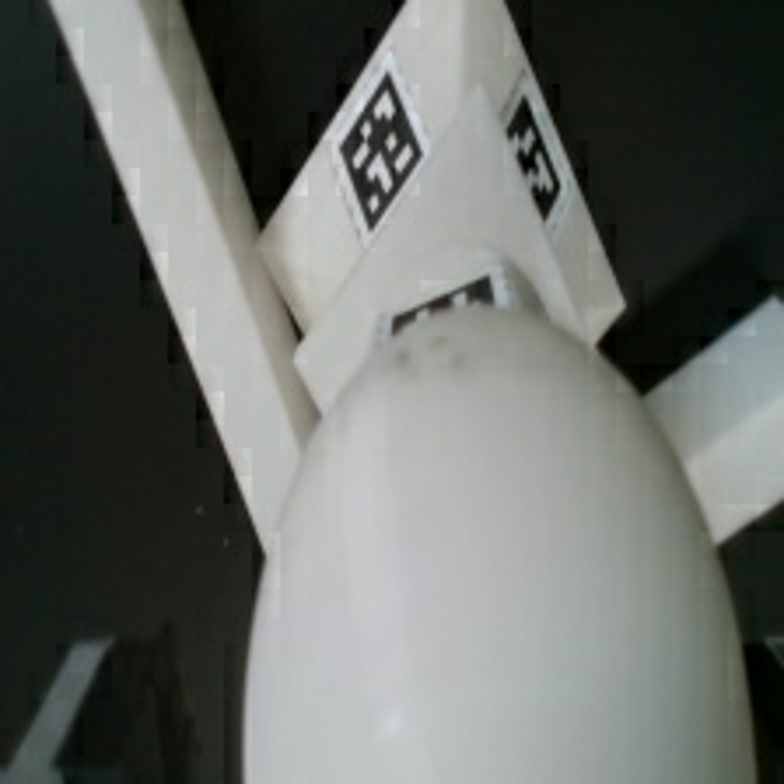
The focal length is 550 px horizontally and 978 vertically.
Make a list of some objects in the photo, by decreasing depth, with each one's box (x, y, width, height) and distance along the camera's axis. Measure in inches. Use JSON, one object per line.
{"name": "white rectangular block", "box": [648, 298, 136, 244], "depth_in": 7.0}
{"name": "white rectangular block", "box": [259, 0, 364, 343], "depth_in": 6.2}
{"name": "white rectangular block", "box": [294, 88, 290, 322], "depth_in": 5.8}
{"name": "long white bar", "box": [49, 0, 266, 539], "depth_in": 5.7}

